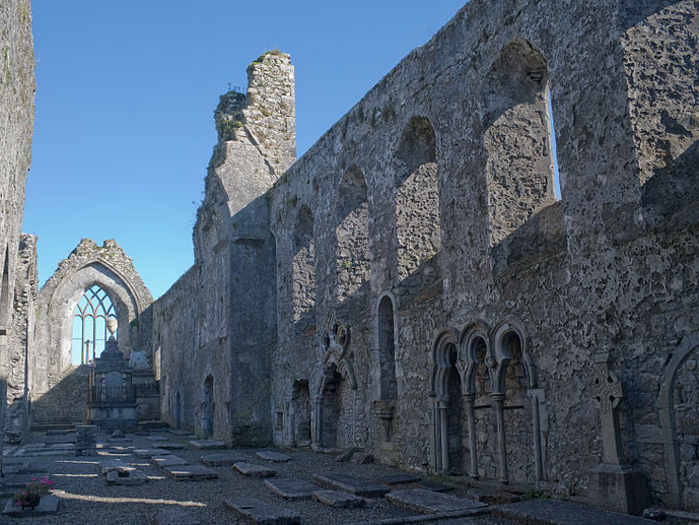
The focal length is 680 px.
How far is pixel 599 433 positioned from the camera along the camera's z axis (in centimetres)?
619

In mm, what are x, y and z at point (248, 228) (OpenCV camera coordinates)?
(-2377, -784, 15877)

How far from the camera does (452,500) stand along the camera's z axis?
652 centimetres

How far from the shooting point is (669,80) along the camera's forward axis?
6.25 meters

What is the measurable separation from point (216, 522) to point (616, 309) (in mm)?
4114

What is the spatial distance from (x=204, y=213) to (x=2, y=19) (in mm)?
12562

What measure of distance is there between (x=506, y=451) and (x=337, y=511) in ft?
7.01

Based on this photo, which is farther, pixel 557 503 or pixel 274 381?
pixel 274 381

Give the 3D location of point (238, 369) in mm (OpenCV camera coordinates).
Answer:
(-2497, 2403, 15296)

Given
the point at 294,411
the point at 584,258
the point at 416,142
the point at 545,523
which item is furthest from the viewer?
the point at 294,411

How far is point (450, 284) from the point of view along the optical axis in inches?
346

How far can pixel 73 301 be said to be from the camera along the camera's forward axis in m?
28.2

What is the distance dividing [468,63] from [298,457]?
7.31 meters

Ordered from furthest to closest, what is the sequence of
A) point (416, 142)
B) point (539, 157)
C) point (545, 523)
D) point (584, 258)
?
point (416, 142) → point (539, 157) → point (584, 258) → point (545, 523)

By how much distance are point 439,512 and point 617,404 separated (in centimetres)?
180

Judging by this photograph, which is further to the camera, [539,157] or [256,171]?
[256,171]

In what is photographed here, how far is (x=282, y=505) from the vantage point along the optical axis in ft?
23.6

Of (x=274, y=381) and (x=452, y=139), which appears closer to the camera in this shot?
(x=452, y=139)

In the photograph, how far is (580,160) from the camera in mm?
6774

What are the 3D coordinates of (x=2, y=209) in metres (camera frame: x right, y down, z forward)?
(-3.55, -0.54, 6.89)

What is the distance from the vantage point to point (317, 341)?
42.7ft

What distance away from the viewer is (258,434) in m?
14.9

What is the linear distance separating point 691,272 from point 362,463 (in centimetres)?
636
